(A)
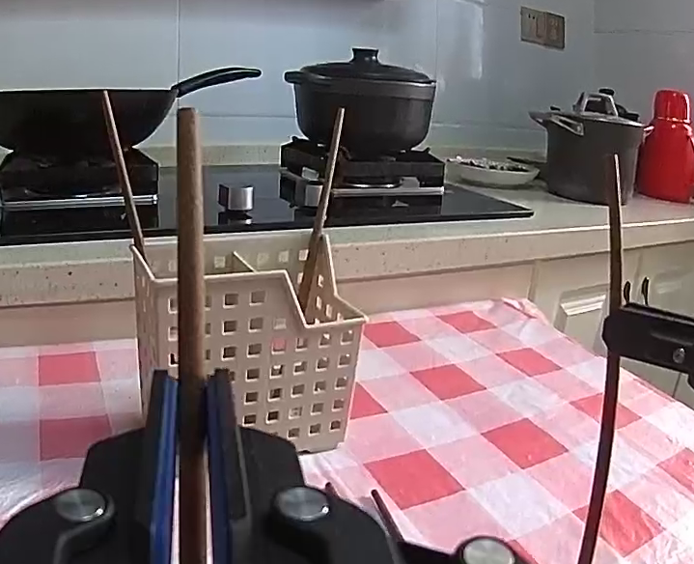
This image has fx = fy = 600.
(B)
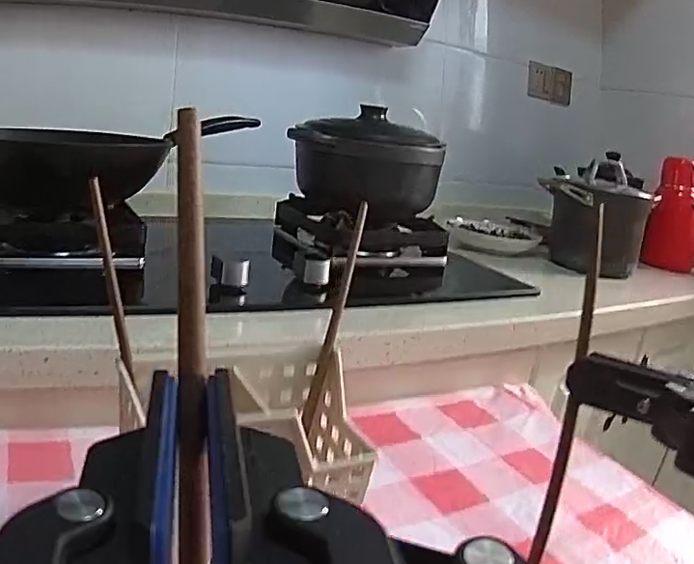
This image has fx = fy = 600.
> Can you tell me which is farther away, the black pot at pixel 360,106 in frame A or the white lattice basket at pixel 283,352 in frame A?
Of the black pot at pixel 360,106 in frame A and the white lattice basket at pixel 283,352 in frame A, the camera is farther from the black pot.
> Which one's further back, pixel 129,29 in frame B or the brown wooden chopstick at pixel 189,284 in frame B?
Of pixel 129,29 in frame B and the brown wooden chopstick at pixel 189,284 in frame B, the camera is farther from pixel 129,29 in frame B.
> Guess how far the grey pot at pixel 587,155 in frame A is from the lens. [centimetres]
Measured from the camera, the grey pot at pixel 587,155 in frame A is 101.7 centimetres away.
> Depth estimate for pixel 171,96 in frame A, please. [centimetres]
From where the picture was taken, pixel 171,96 in frame A is about 75.3 centimetres away.
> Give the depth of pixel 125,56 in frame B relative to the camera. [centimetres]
The camera is separated from pixel 125,56 in frame B by 93.5 centimetres.
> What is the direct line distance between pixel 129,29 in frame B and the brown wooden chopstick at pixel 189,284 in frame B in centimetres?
The Euclidean distance from pixel 129,29 in frame B to the brown wooden chopstick at pixel 189,284 in frame B measures 95.7 centimetres.
